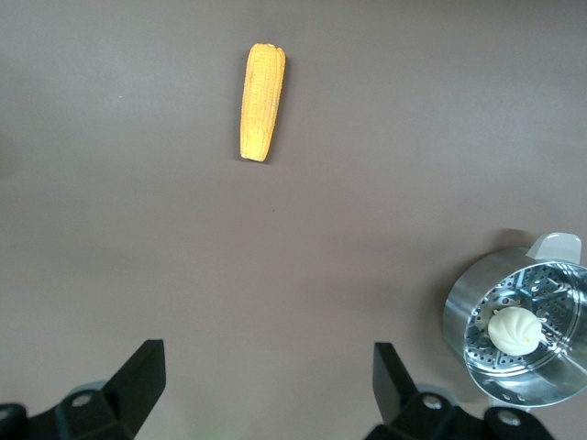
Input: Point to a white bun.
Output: column 515, row 330
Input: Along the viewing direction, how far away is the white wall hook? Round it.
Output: No white wall hook visible
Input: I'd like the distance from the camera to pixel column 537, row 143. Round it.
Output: 54 cm
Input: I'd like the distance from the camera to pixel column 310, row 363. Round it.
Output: 61 cm
